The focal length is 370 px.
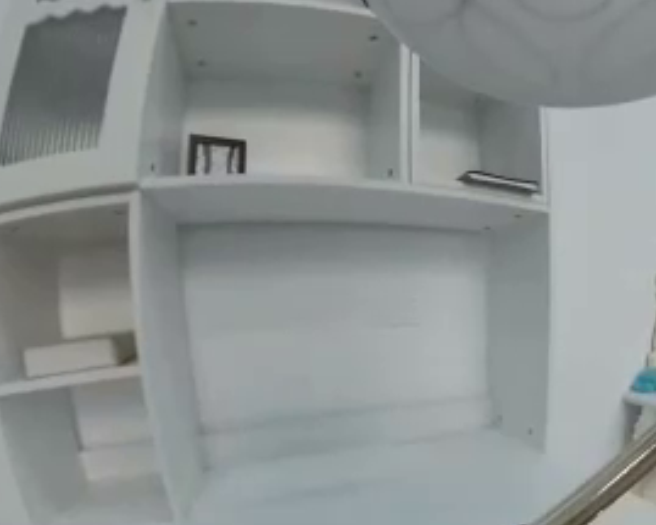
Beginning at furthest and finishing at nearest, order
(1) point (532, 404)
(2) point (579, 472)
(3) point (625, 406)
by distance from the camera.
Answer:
(3) point (625, 406)
(1) point (532, 404)
(2) point (579, 472)

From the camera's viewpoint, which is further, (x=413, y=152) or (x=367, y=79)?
(x=367, y=79)

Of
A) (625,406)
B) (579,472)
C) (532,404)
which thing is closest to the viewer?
(579,472)

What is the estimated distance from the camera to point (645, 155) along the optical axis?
1021mm

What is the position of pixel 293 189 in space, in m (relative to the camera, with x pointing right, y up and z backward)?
(-0.054, 0.113, -0.621)

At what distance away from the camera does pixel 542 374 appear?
629mm

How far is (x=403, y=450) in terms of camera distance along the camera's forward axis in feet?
2.358

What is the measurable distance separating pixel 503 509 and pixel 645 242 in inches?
43.23

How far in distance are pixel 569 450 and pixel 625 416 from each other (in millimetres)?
294

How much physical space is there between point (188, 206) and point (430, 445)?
0.671 meters

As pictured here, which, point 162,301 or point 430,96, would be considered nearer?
point 162,301

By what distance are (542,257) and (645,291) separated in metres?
0.709

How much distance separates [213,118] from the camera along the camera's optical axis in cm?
84.2

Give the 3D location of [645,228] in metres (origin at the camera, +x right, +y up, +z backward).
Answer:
(1.039, 0.198, -0.987)

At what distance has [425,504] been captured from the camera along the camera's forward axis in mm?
485

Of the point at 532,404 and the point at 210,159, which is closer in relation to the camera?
the point at 532,404

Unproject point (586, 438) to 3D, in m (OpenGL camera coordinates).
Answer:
(0.791, -0.524, -0.860)

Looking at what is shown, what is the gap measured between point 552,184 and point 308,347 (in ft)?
2.008

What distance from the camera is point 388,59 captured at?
28.50 inches

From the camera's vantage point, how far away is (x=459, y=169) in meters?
0.896

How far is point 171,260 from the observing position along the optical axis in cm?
74.3

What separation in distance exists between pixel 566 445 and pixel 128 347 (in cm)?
113.2

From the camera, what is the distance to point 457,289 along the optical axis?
34.06 inches
